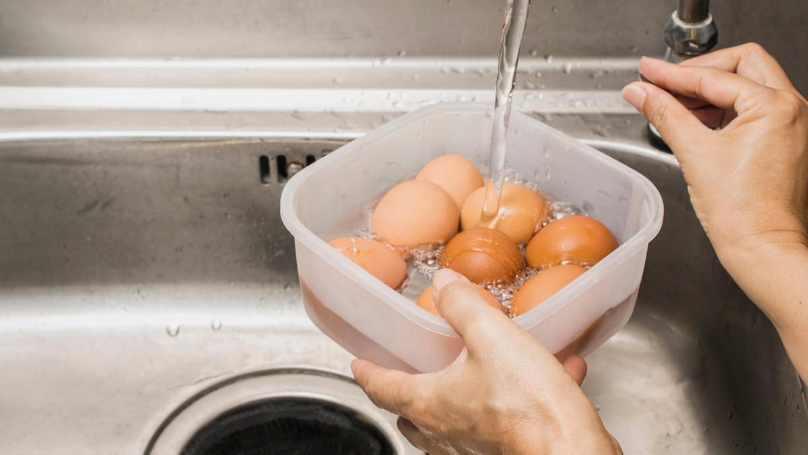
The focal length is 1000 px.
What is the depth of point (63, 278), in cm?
80.3
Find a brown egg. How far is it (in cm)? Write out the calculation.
Position in the image: (570, 242)
Endpoints: (525, 250), (613, 235)
Size in the image = √((613 − 525)² + (250 − 235)²) = 89 px
Real size ≈ 5.4 cm
Depth = focal length × real size / size in the image = 1000 × 5.4 / 89 = 60.7 cm
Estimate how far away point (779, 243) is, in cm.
55.4
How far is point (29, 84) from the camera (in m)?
0.79
